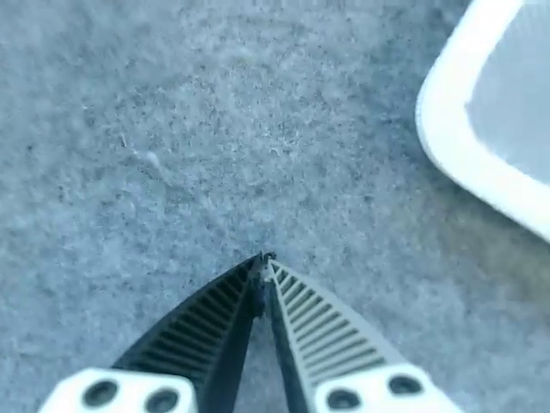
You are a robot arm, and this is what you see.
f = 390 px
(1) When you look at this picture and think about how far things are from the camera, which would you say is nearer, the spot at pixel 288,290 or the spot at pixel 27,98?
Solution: spot at pixel 288,290
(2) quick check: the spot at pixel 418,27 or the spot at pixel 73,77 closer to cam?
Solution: spot at pixel 418,27
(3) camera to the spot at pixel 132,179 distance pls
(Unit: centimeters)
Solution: 13.4
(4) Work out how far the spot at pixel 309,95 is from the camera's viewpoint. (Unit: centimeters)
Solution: 12.3
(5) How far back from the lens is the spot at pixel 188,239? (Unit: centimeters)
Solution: 12.9
